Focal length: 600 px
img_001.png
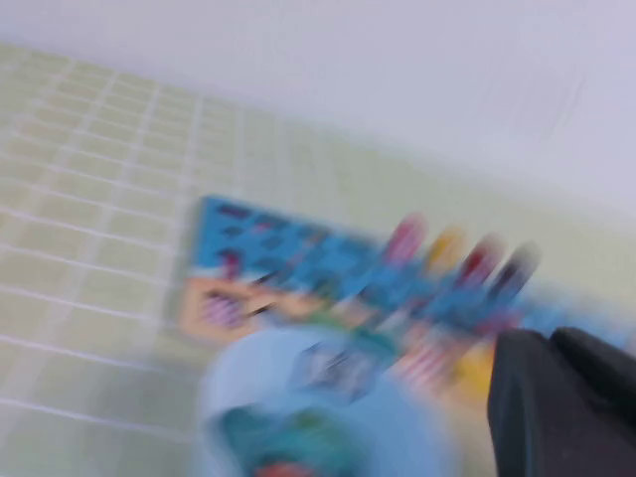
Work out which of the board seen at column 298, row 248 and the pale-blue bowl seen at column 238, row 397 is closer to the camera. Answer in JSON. {"estimate": "pale-blue bowl"}
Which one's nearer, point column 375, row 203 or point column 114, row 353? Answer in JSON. {"estimate": "point column 114, row 353"}
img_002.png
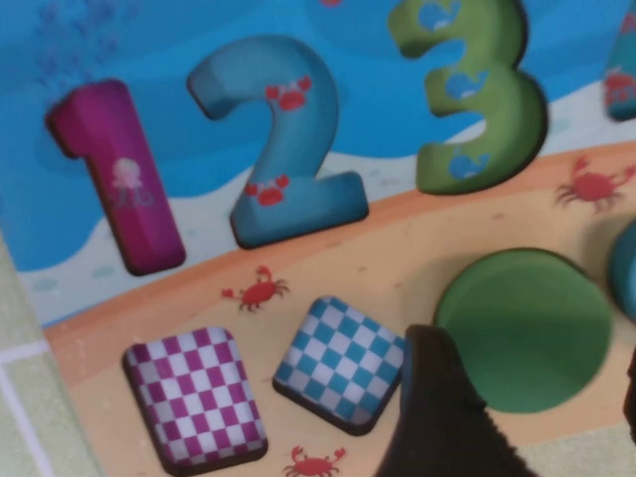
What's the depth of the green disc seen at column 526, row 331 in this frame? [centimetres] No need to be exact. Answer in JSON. {"estimate_cm": 12}
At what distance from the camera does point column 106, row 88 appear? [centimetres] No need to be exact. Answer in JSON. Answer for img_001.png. {"estimate_cm": 64}
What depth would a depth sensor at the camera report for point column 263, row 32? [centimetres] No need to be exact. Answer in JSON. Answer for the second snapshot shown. {"estimate_cm": 11}
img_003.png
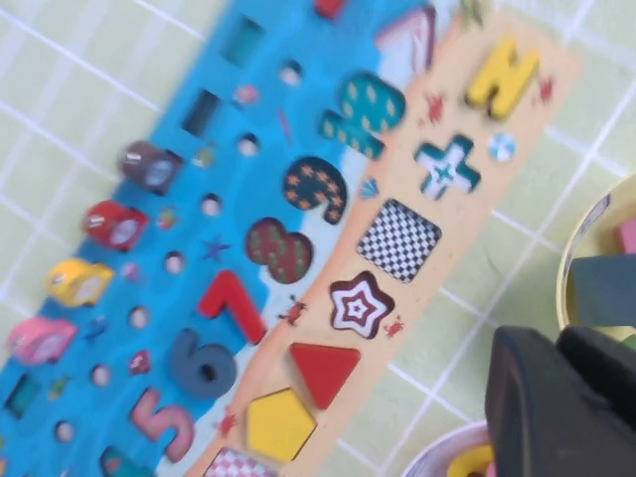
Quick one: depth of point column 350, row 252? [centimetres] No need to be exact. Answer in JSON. {"estimate_cm": 32}
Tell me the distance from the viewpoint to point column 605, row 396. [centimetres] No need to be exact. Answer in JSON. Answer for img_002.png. {"estimate_cm": 13}
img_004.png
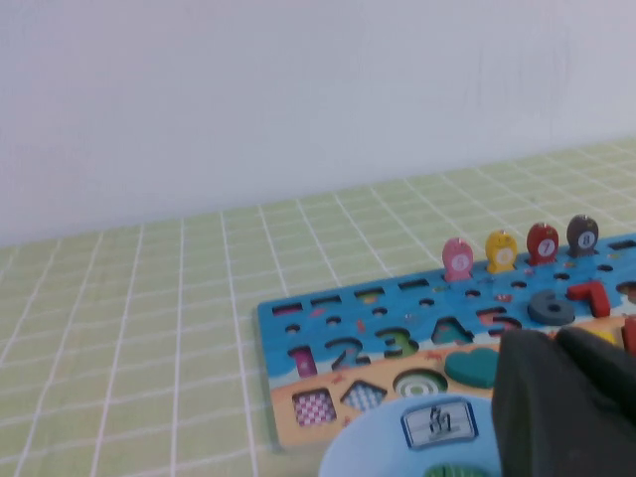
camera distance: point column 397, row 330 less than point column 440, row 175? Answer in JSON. {"estimate": true}
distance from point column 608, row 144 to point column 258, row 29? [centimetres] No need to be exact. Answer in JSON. {"estimate_cm": 49}
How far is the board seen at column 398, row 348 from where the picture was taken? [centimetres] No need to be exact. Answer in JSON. {"estimate_cm": 43}
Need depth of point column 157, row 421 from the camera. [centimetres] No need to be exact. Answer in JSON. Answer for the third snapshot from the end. {"estimate_cm": 13}
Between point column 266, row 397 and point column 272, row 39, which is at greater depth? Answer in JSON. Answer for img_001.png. {"estimate": "point column 272, row 39"}
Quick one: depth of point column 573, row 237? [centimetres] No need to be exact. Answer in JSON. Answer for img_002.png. {"estimate_cm": 12}
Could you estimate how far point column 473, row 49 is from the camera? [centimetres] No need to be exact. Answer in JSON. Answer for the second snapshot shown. {"estimate_cm": 11}
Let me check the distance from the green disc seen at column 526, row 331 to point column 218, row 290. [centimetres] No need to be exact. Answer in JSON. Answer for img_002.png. {"estimate_cm": 6}
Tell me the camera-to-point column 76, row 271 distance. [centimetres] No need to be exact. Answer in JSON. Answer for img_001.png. {"estimate_cm": 36}
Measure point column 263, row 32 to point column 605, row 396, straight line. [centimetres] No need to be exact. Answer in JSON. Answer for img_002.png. {"estimate_cm": 10}
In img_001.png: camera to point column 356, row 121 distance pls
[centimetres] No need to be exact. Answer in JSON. {"estimate_cm": 76}
